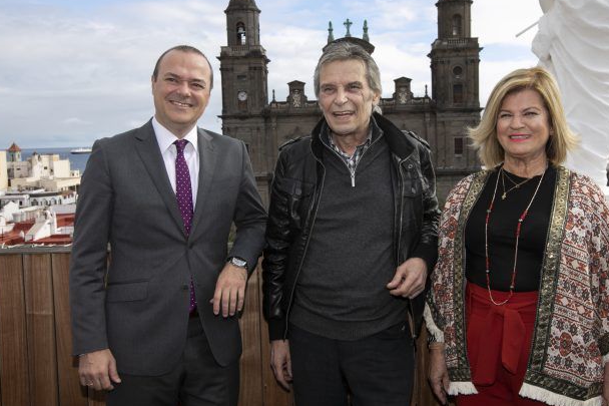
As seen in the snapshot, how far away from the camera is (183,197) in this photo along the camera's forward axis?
2.11m

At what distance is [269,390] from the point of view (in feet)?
8.49

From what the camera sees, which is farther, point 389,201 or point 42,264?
point 42,264

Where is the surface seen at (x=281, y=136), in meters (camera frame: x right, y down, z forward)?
(-1.30, -3.86, 33.48)

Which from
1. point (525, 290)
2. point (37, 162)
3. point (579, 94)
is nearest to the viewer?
point (525, 290)

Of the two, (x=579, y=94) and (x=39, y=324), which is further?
(x=579, y=94)

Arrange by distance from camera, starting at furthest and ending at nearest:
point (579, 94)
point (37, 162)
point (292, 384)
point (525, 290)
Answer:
point (37, 162) → point (579, 94) → point (292, 384) → point (525, 290)

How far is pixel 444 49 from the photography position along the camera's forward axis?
105ft

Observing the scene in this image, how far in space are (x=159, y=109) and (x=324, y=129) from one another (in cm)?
60

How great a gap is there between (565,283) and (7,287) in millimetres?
2222

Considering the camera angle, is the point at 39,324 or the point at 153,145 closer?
the point at 153,145

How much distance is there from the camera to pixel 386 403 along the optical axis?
2101mm

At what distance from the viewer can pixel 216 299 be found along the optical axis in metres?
2.04

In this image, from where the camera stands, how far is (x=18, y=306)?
2.53 meters

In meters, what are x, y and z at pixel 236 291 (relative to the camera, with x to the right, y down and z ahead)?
(-0.24, 0.31, 2.06)

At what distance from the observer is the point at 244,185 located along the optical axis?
2.25 meters

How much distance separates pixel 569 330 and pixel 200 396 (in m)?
1.30

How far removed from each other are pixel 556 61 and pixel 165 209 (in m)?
2.74

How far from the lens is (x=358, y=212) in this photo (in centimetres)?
206

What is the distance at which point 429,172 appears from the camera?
7.25 ft

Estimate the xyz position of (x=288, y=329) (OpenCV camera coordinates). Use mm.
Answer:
(-58, 477, 2182)

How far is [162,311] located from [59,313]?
0.74 meters

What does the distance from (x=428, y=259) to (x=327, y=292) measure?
39 cm
